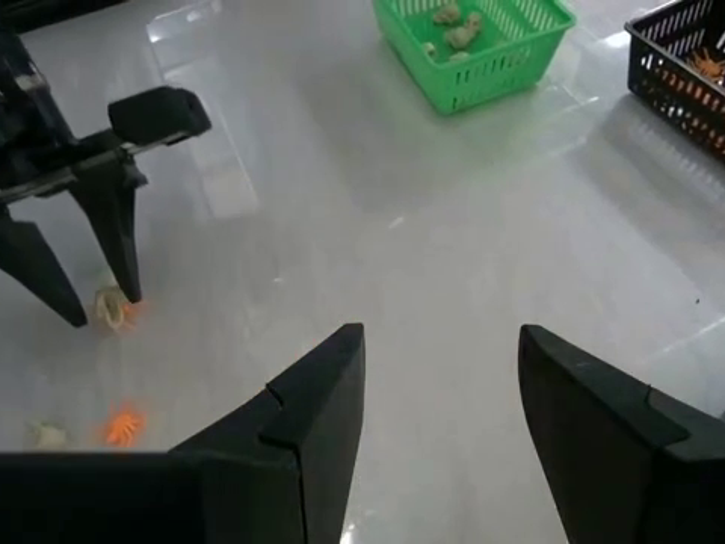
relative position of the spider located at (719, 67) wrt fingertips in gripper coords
23.5 cm to the right, 7.1 cm up, 31.9 cm forward

